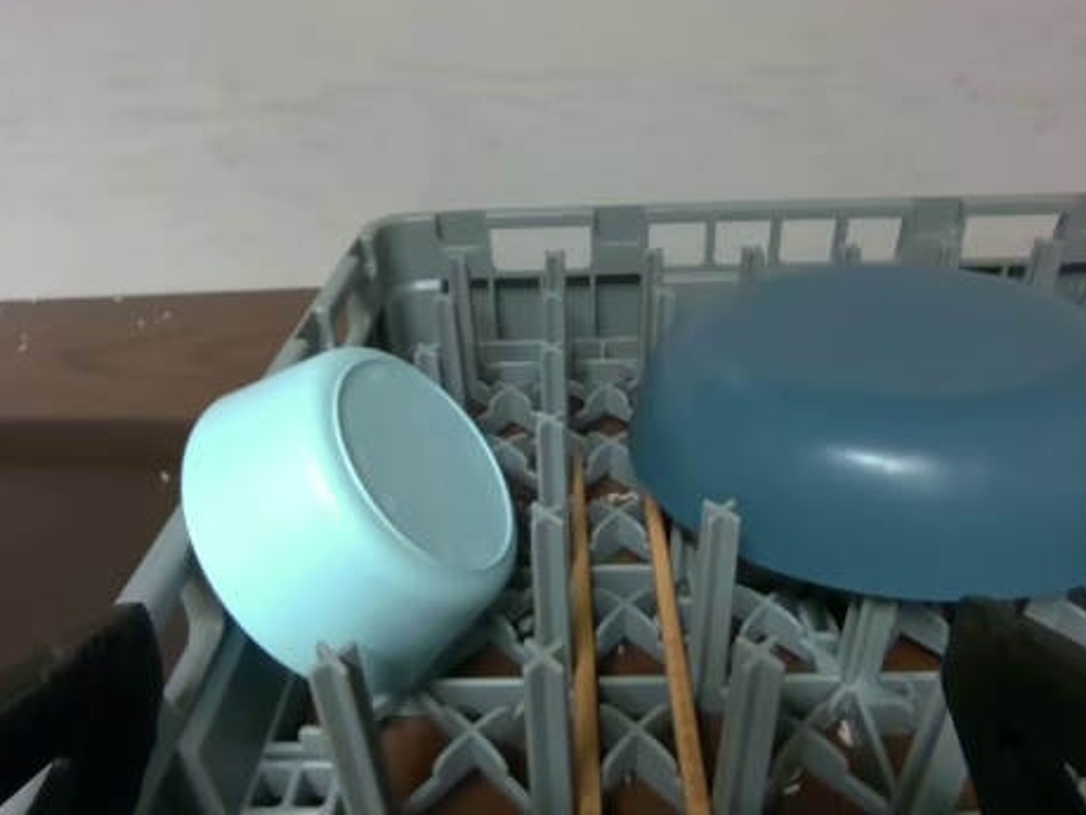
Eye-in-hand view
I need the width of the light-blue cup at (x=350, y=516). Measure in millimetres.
105 millimetres
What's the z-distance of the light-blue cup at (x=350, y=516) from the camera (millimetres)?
216 millimetres
